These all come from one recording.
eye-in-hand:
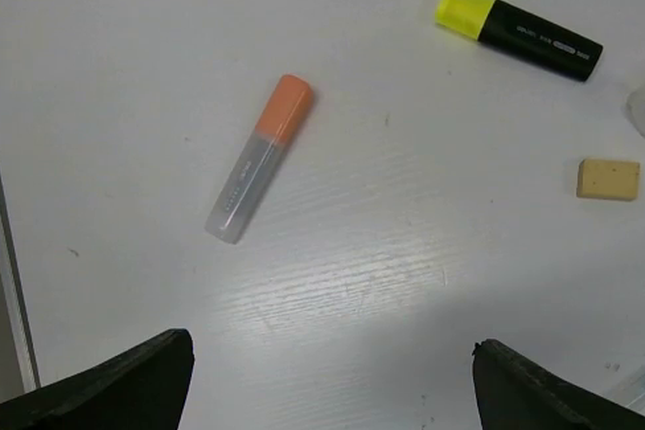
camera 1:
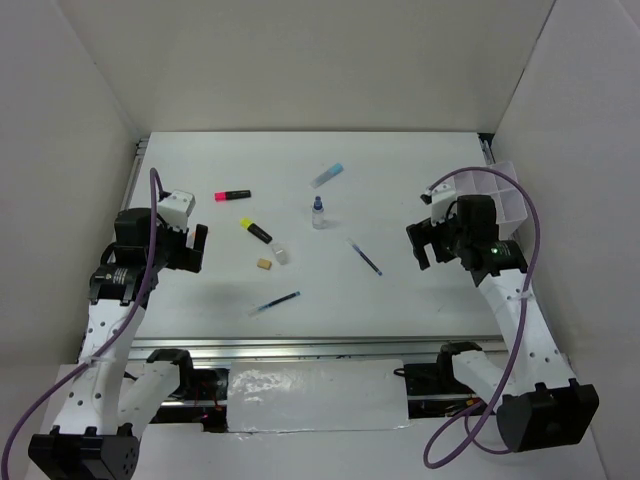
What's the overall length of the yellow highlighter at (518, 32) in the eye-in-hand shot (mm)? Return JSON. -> {"estimate_mm": 103}
